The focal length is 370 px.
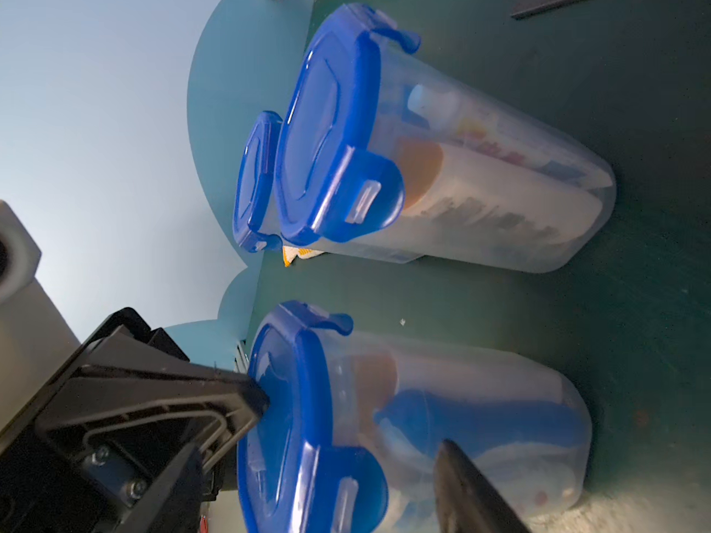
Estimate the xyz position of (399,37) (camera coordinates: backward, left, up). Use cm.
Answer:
(-13.0, -1.4, 7.4)

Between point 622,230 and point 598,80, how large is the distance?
0.076 meters

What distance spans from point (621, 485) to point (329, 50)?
8.15 inches

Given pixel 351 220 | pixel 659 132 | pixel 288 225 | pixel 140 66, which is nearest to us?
pixel 351 220

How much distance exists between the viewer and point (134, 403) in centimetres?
12.2

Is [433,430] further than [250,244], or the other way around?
[250,244]

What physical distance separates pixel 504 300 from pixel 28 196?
2.537ft

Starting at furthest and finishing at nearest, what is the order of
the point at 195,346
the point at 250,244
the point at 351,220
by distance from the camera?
the point at 195,346 → the point at 250,244 → the point at 351,220

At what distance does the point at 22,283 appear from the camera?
0.120m

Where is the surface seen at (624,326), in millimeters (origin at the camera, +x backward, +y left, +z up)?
(-181, -118, -25)

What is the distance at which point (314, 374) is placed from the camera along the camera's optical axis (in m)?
0.118

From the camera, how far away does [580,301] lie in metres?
0.199

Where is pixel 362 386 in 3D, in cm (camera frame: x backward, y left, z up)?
(-12.7, -0.2, -3.8)

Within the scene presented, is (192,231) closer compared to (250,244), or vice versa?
(250,244)

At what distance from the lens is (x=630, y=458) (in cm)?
17.3

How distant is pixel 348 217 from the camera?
0.416 ft

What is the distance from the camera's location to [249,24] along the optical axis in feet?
2.244

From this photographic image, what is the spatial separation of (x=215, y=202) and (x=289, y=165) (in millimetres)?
633

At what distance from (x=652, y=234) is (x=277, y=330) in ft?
0.542

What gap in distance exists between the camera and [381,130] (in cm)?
12.2

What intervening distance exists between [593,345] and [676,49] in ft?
0.418

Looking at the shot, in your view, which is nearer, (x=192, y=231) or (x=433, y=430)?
(x=433, y=430)

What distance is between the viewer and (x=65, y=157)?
60.1cm
